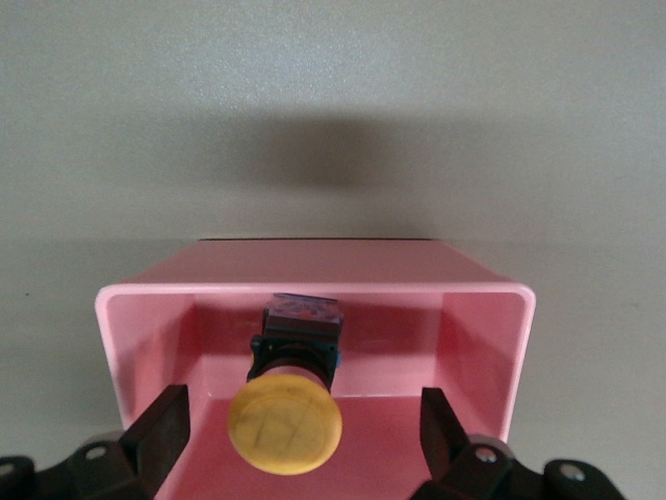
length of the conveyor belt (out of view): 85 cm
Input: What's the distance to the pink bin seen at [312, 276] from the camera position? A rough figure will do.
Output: 14 cm.
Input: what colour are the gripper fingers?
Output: black
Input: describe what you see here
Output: a pink bin on a grey surface holds a black part with a round yellow button-like cap, with two dark gripper fingers reaching in from the bottom corners.
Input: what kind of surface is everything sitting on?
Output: it's a plain, smooth grey surface with a slight sheen.
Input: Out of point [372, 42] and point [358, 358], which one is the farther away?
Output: Point [358, 358].
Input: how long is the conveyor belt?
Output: the conveyor belt is 85 cm long.
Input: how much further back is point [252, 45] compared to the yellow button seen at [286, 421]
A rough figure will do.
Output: 4 cm.
